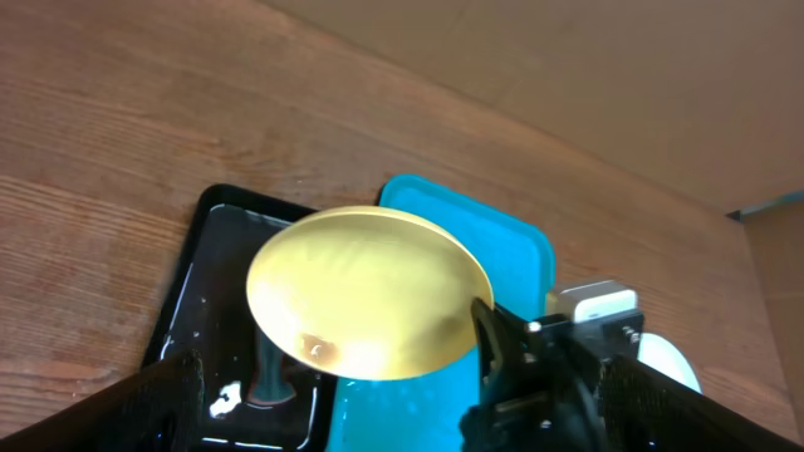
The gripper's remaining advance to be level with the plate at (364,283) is 18.7 cm.
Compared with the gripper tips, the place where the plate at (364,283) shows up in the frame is higher.
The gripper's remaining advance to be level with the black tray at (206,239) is 33.7 cm.
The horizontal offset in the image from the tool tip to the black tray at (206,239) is 22.4 cm to the left.
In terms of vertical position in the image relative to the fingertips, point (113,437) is further down.
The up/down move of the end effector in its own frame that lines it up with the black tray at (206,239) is 14.4 cm down.
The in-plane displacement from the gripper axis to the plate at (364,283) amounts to 2.9 cm to the left and 10.1 cm down.
